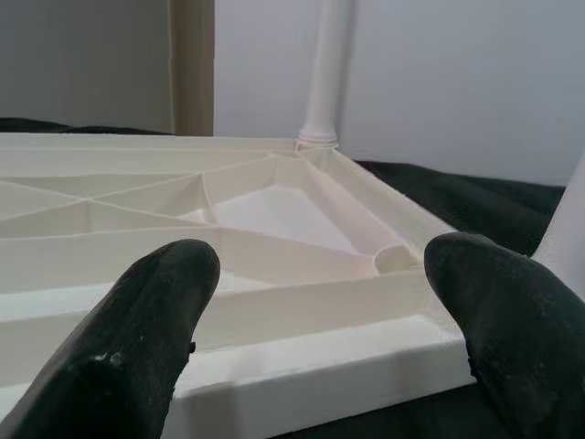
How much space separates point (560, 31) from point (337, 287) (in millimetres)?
439

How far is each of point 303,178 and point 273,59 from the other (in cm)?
20.1

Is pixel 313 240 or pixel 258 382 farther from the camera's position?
pixel 313 240

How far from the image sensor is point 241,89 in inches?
19.69

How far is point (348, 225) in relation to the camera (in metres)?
0.29

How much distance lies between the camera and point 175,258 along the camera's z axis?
0.09 m

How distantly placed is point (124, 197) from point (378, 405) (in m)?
0.23

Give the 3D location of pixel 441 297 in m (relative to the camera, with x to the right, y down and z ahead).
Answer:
(0.038, 0.021, 0.095)

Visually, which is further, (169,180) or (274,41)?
(274,41)

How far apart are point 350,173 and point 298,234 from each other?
11.0 cm

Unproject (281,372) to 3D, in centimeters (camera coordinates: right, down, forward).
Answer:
(-0.4, 5.9, 13.8)

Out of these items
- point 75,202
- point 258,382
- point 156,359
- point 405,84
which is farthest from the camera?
point 405,84

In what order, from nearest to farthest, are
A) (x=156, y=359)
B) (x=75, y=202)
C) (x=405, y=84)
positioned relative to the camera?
1. (x=156, y=359)
2. (x=75, y=202)
3. (x=405, y=84)

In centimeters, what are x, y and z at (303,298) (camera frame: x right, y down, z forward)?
(0.5, 3.9, 17.4)

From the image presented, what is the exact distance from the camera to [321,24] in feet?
1.50

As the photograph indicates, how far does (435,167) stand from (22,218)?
1.443 feet

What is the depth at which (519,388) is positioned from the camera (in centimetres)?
6.6

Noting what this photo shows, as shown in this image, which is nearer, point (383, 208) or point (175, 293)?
point (175, 293)

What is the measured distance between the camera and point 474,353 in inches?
3.11

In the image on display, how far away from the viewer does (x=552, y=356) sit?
61 mm

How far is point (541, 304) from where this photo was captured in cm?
6.4

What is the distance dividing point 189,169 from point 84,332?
32.2 centimetres

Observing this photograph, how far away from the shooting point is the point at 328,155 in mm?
428
